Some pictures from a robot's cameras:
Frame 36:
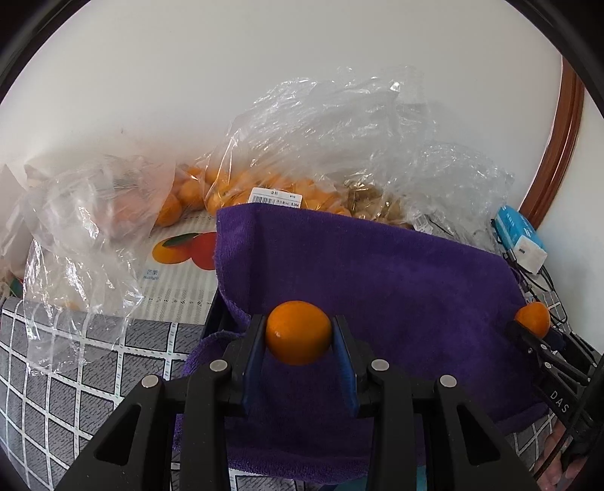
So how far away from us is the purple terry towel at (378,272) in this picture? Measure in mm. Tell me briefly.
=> Looks like 219mm.
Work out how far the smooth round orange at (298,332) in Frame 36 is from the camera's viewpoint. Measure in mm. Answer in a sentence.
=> It's about 102mm away.
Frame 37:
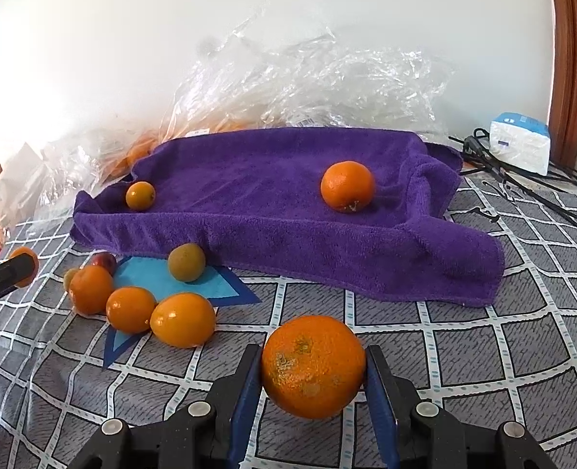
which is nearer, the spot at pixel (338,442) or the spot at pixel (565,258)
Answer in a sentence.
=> The closer one is the spot at pixel (338,442).
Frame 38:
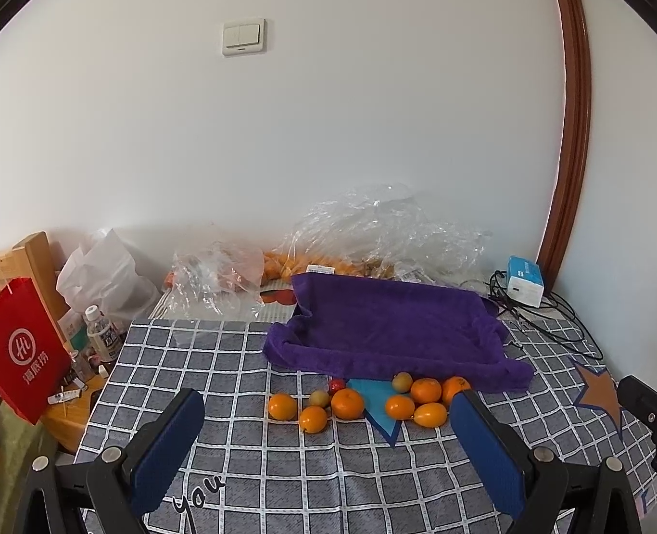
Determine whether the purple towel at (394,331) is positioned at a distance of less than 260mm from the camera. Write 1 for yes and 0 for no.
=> 0
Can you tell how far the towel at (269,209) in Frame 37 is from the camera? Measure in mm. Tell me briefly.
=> Approximately 263mm.
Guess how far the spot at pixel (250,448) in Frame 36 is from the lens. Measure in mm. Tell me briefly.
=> 95mm or so.
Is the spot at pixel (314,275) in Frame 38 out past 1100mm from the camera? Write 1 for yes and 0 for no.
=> 0
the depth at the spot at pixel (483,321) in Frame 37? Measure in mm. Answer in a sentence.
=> It's about 136mm away.
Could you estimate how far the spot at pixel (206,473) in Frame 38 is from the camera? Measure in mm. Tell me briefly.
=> Around 239mm.
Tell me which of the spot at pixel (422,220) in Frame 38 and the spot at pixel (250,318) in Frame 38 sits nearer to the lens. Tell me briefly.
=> Closer: the spot at pixel (250,318) in Frame 38
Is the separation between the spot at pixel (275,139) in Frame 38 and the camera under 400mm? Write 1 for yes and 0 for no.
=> 0
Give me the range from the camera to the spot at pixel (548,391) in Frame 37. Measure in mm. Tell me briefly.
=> Close to 89mm.
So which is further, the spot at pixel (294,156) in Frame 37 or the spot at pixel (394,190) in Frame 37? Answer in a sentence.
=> I'd go with the spot at pixel (294,156) in Frame 37.
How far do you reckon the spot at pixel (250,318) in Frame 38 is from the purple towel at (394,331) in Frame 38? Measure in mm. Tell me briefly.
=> Approximately 237mm.
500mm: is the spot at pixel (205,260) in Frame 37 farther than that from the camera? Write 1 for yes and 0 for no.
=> 0
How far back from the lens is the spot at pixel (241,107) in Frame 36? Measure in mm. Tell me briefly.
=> Close to 248mm.
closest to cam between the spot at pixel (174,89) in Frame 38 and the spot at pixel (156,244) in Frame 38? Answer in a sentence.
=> The spot at pixel (174,89) in Frame 38 is in front.
